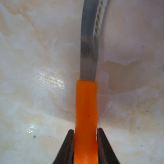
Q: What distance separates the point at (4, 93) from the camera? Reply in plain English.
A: The distance from the camera to the point at (4, 93) is 103mm.
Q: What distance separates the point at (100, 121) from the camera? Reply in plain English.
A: The distance from the camera to the point at (100, 121) is 105mm.
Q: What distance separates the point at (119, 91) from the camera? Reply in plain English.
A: The distance from the camera to the point at (119, 91) is 92mm.
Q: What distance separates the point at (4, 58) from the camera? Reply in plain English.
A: The distance from the camera to the point at (4, 58) is 91mm.
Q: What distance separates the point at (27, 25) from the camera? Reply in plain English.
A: The distance from the camera to the point at (27, 25) is 79mm.
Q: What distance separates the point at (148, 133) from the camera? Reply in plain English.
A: The distance from the camera to the point at (148, 133) is 105mm.
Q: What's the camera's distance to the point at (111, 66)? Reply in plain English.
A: The distance from the camera to the point at (111, 66) comes out to 84mm.
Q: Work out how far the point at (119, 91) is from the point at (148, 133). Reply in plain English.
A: A straight line from the point at (119, 91) to the point at (148, 133) would be 57mm long.
